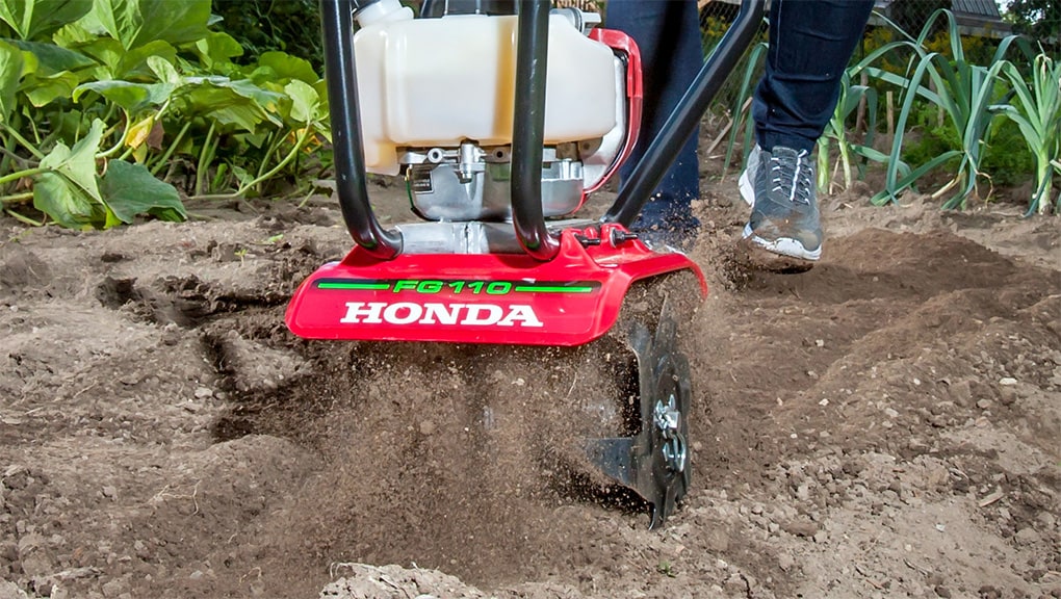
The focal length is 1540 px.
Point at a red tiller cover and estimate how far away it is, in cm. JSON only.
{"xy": [480, 294], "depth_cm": 121.6}
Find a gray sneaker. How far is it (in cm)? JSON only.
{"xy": [785, 205], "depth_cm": 170.9}
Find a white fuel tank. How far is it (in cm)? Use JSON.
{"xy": [471, 85], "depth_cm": 121.8}
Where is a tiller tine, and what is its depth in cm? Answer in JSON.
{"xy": [655, 422], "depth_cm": 126.3}
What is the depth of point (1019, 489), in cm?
136.3
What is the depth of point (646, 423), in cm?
124.8
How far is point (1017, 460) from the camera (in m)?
1.42
